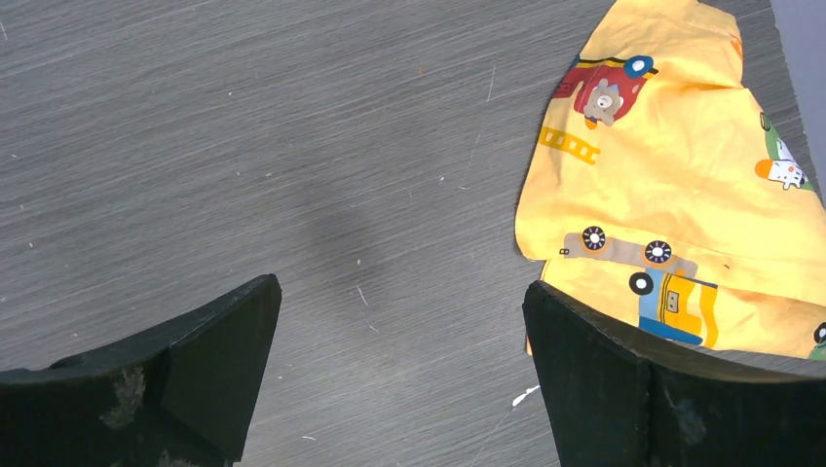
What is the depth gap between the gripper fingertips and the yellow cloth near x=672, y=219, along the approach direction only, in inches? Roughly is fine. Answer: About 5 inches, forward only.
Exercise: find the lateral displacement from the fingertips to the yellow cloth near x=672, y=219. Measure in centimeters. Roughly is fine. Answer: Should be 19 centimeters to the right.
